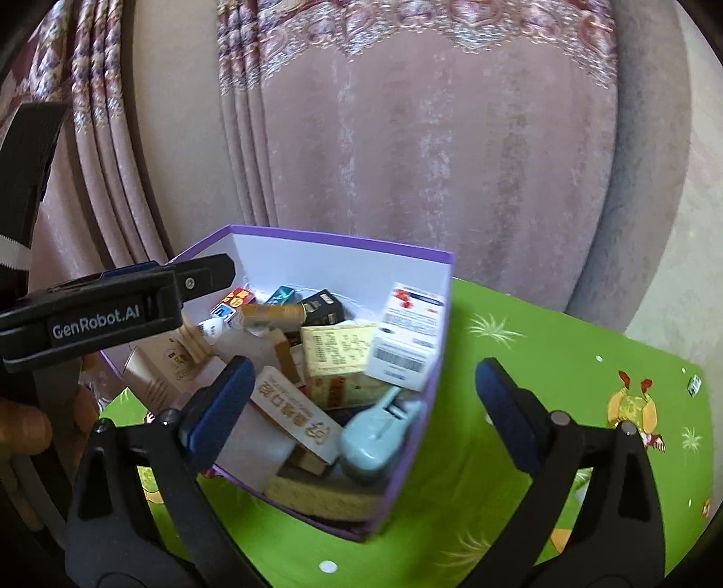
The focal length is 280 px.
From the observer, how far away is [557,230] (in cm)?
47.6

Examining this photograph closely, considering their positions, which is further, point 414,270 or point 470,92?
point 470,92

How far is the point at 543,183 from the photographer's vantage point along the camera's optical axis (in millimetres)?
444

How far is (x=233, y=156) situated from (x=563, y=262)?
3.052 feet

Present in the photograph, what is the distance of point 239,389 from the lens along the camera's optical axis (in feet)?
0.30

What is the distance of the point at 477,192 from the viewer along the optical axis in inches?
21.03

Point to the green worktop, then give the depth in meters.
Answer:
(542, 362), 0.220 meters

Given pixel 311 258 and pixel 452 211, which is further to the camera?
pixel 452 211

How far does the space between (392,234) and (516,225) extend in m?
0.32

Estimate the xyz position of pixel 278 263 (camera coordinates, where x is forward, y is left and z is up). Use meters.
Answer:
(0.337, 0.105, 0.028)

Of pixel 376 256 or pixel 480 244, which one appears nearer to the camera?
pixel 376 256

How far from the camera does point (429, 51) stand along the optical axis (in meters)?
0.42

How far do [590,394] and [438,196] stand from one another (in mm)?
517

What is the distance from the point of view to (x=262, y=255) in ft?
1.12

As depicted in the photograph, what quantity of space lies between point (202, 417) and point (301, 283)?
0.906 ft

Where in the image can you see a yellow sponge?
(316, 495)

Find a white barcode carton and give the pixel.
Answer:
(409, 337)

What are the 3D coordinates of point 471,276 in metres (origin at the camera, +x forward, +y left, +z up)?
(0.643, -0.264, 0.022)

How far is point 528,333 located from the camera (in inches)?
9.97

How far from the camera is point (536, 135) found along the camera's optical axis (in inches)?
15.75

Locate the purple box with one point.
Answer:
[409,410]
